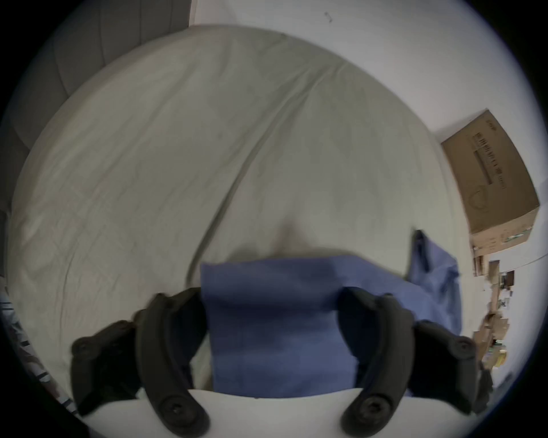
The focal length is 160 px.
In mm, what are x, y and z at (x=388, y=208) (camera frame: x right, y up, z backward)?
(132, 14, -158)

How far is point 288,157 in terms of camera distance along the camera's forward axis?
0.13m

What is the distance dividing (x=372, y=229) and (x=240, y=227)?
12.3cm

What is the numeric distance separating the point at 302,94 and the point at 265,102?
0.07 metres

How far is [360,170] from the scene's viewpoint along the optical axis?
0.16 meters

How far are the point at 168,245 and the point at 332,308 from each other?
0.400ft

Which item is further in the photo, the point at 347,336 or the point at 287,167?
the point at 287,167

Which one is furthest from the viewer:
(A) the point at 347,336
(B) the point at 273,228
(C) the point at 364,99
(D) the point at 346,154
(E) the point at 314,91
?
(C) the point at 364,99

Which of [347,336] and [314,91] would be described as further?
[314,91]

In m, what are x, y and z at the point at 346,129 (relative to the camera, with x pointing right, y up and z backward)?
(0.093, 0.117, -0.176)

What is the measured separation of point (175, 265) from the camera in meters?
0.09

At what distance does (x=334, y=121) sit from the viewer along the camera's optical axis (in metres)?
0.17

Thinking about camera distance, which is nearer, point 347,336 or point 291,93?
point 347,336

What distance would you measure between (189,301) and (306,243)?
87 millimetres

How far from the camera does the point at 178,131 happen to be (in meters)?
0.11

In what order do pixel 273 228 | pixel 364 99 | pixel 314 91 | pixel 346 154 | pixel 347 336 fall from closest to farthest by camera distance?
pixel 347 336 < pixel 273 228 < pixel 346 154 < pixel 314 91 < pixel 364 99

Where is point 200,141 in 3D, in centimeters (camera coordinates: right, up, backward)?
(-6.1, 6.5, -11.5)

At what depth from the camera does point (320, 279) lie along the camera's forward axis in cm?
11.0

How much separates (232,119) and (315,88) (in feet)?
0.54

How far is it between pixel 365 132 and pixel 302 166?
147 millimetres

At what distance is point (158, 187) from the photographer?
0.315ft

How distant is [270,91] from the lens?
0.518 feet

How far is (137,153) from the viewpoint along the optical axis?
96 millimetres
